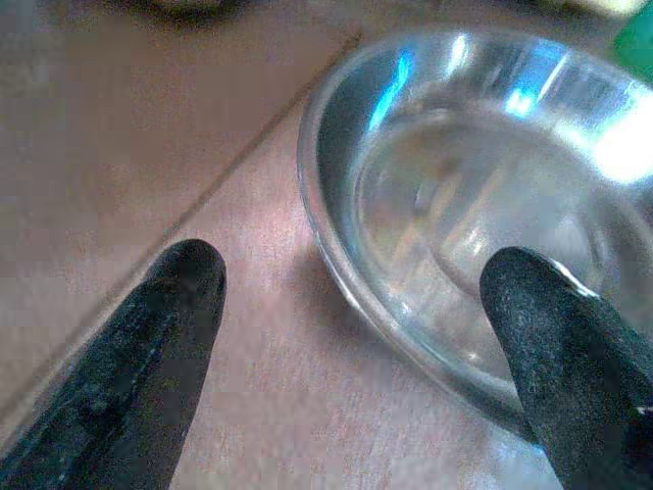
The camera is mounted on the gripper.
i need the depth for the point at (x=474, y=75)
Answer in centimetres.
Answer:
The camera is 16.7 cm from the point at (x=474, y=75).
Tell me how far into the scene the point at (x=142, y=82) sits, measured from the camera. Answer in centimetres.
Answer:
The camera is 16.2 cm from the point at (x=142, y=82).
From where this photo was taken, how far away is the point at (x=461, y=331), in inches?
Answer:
The depth is 4.9 in.
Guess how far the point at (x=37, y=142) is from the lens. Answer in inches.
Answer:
5.5 in.
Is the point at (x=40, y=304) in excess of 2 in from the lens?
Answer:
yes
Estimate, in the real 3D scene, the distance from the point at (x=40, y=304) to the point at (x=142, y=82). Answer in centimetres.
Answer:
Estimated: 9.6 cm.
